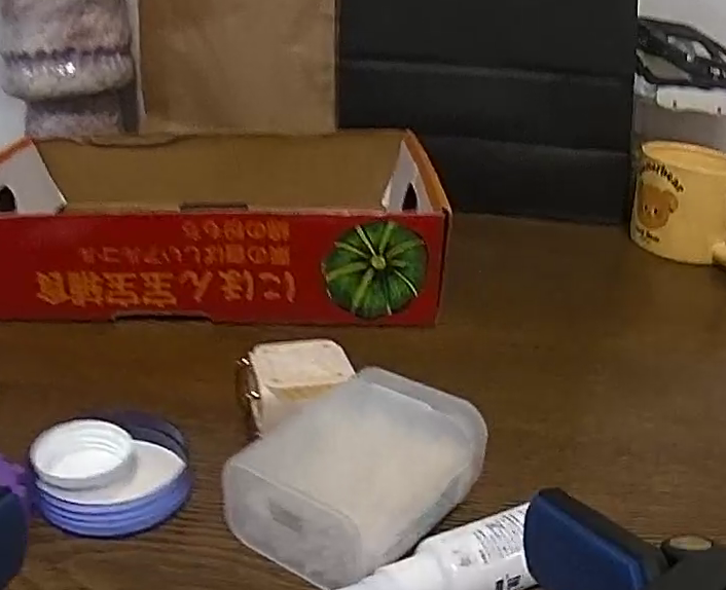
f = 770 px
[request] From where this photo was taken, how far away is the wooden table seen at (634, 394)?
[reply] 38.6 centimetres
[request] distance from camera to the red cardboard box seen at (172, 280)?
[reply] 42.7 centimetres
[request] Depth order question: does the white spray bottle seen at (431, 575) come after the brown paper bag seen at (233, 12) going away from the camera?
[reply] no
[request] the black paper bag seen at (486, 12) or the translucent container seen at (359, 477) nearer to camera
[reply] the translucent container
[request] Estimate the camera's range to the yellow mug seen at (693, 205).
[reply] 55.0 centimetres
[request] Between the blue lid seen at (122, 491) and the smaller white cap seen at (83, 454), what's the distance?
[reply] 2.5 centimetres
